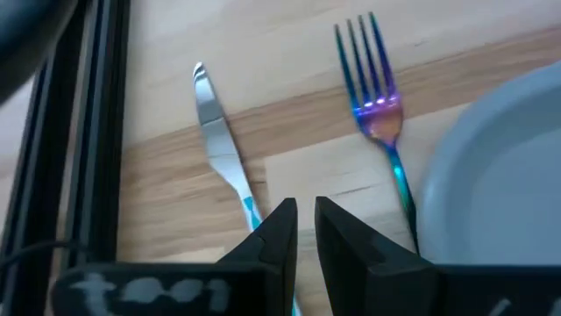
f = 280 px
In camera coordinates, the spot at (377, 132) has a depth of 5.9 inches.
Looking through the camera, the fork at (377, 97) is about 6.1 inches away.
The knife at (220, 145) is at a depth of 7.2 inches.
